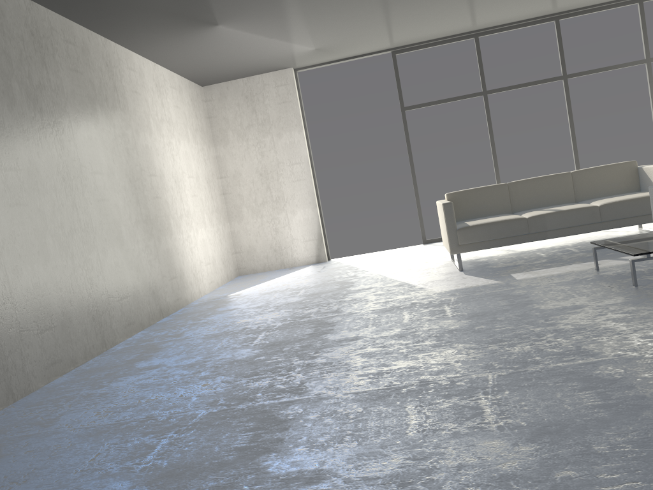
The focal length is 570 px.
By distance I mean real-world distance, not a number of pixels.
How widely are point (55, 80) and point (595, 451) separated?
4.04 metres

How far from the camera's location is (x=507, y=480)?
1467 mm

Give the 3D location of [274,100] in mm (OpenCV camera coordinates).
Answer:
(-661, -1837, 7193)

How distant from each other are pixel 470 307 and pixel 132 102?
3619mm

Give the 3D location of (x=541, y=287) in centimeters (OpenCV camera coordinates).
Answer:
(138, 27, 363)

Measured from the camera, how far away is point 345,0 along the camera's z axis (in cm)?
502

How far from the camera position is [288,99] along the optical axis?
717 cm

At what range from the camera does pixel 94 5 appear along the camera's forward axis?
13.7ft

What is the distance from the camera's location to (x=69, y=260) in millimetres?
3832

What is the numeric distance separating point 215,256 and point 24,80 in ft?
11.0

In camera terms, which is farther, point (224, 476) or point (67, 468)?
point (67, 468)

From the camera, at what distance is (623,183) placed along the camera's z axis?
509cm

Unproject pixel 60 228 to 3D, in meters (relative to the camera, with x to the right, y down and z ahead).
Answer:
(-1.79, -0.11, 3.79)

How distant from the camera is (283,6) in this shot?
489 cm

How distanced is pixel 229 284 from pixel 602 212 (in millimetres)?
4071

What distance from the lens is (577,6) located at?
21.7 ft

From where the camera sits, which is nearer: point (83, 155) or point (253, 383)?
point (253, 383)

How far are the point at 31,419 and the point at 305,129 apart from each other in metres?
5.24

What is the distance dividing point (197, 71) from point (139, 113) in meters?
1.46

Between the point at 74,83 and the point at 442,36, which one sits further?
the point at 442,36

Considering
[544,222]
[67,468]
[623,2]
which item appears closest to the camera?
[67,468]

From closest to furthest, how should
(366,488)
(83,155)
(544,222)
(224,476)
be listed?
(366,488) → (224,476) → (83,155) → (544,222)

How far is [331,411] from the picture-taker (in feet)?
7.10
